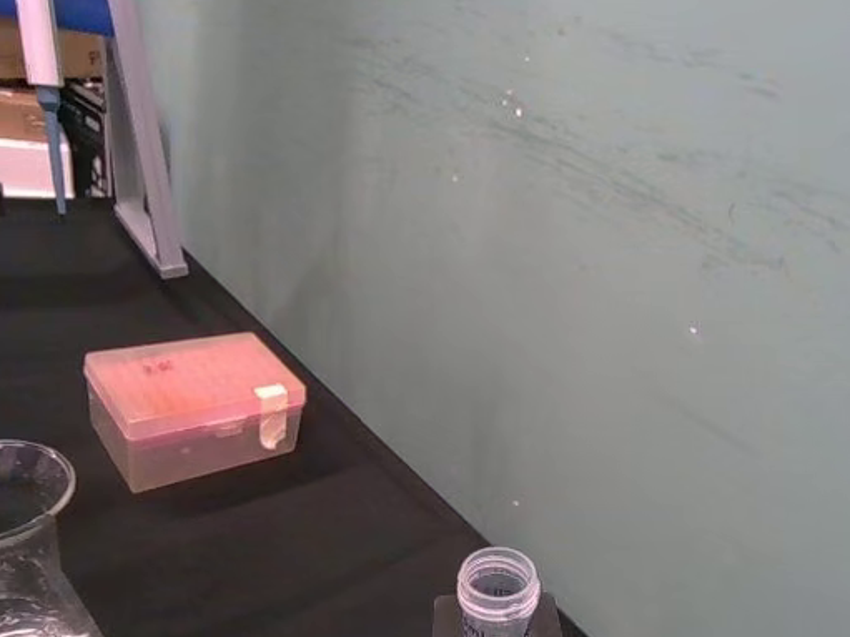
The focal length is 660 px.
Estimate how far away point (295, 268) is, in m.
1.210
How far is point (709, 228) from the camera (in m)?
0.645
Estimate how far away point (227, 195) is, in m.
1.337
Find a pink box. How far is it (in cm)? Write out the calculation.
Pixel: (192, 408)
Edge pixels: (93, 424), (304, 397)
Size in pixels = √((304 − 93)² + (424 − 397)²) = 213 px
Physical size ≈ 13.4 cm
Depth = focal length × physical size ÷ size in pixels = 660 × 13.4 ÷ 213 = 41.5 cm
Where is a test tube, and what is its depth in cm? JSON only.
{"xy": [498, 584], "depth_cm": 15.1}
